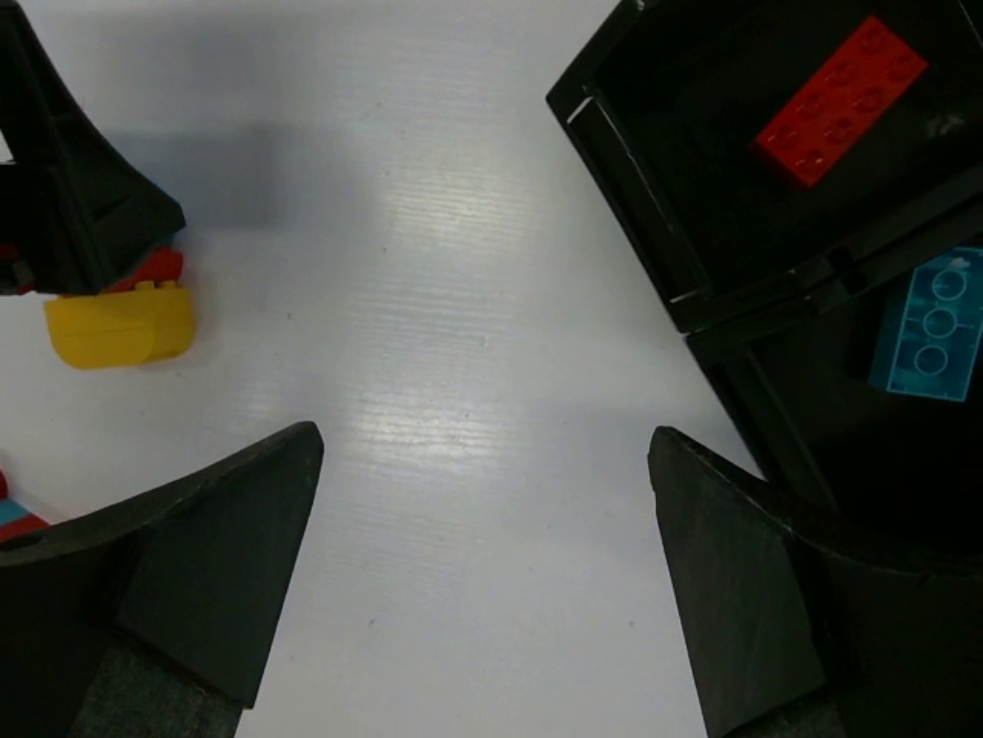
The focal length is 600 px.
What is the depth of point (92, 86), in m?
0.323
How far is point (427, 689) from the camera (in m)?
0.343
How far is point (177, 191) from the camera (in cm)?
32.4
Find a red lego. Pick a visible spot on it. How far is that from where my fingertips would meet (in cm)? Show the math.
Where the fingertips would meet: at (481, 441), depth ~ 14.9 cm
Red lego: at (871, 69), depth ~ 24.2 cm
Forward = object depth - fingertip depth = 24.2 - 14.9 = 9.3 cm
Right of the fingertips ~ 15.5 cm
Down from the fingertips ~ -13.8 cm
Distance = sqrt(forward**2 + right**2 + down**2) = sqrt(9.3**2 + 15.5**2 + (-13.8)**2) = 22.7 cm
